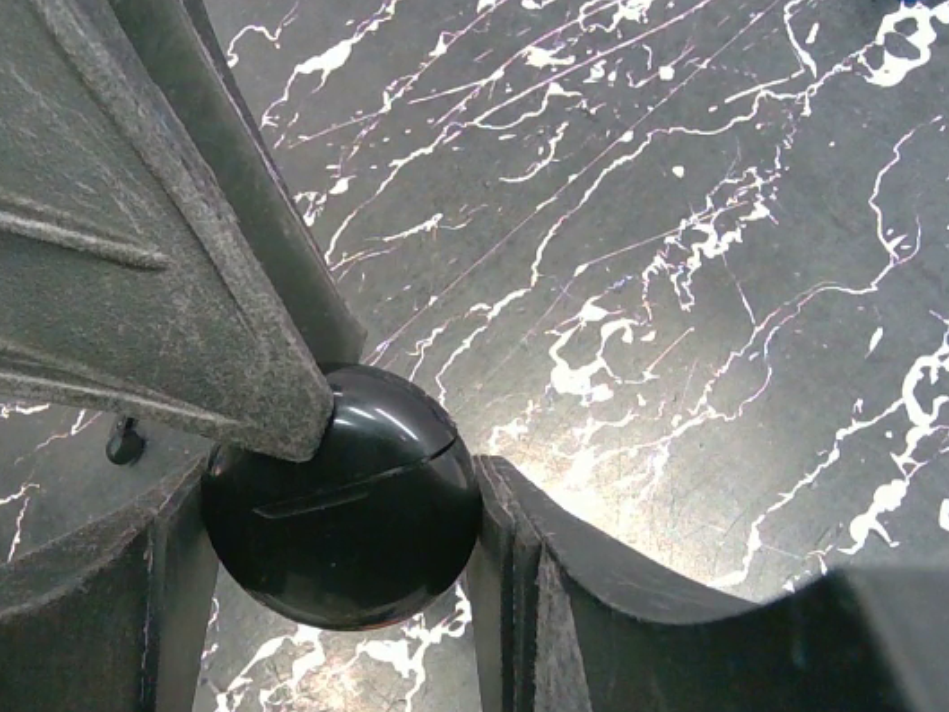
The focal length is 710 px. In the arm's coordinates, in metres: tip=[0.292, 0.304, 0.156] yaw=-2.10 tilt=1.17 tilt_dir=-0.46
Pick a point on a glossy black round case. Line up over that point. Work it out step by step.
Glossy black round case: at (330, 488)
Going straight down, the gripper lands at: (346, 466)
Gap right in the image ~ 0.004 m
Gap up in the image ~ -0.009 m
Image right, in the arm's axes = (cos(yaw), sin(yaw)) = (cos(-2.10), sin(-2.10)) = (-0.505, -0.863)
Image up, in the arm's axes = (-sin(yaw), cos(yaw)) = (0.863, -0.505)
Move = gap right * image right + gap up * image up = 0.004 * (-0.505, -0.863) + (-0.009) * (0.863, -0.505) = (-0.010, 0.001) m
Goal = tip + move = (0.292, 0.304) + (-0.010, 0.001) = (0.282, 0.305) m
Distance to move = sqrt((-0.010)**2 + 0.001**2) = 0.010 m
Lined up to begin with (within 0.02 m)? 0.010 < 0.02, so yes
